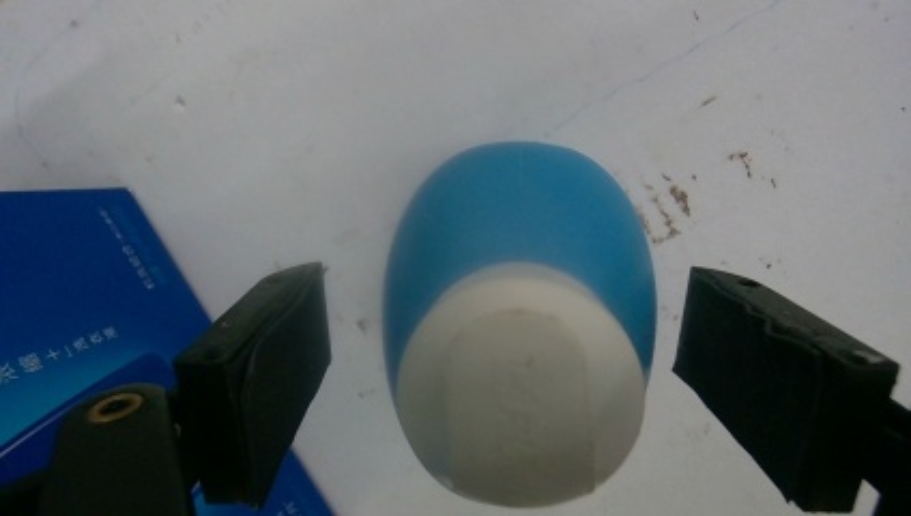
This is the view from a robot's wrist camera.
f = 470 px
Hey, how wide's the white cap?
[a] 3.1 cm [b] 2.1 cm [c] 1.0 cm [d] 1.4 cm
[a]

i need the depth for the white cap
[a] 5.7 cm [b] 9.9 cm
[a]

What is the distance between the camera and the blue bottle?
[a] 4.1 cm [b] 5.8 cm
[b]

